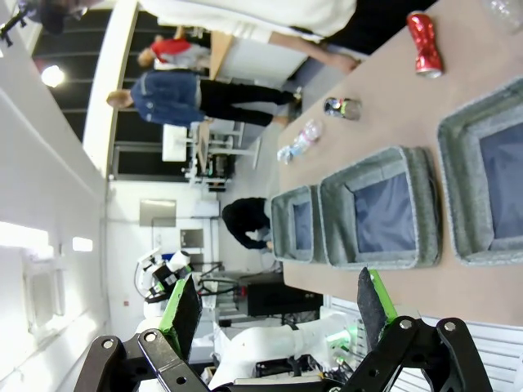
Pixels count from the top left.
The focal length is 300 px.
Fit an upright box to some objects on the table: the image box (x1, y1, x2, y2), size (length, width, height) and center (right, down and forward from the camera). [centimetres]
1. crushed red soda can: [407, 11, 444, 78]; [13.1, 3.1, 5.7]; [31.4, -28.3, 45.0] cm
2. gray fabric storage bin: [319, 147, 440, 270]; [29.1, 22.6, 8.0]; [24.2, 3.6, 60.0] cm

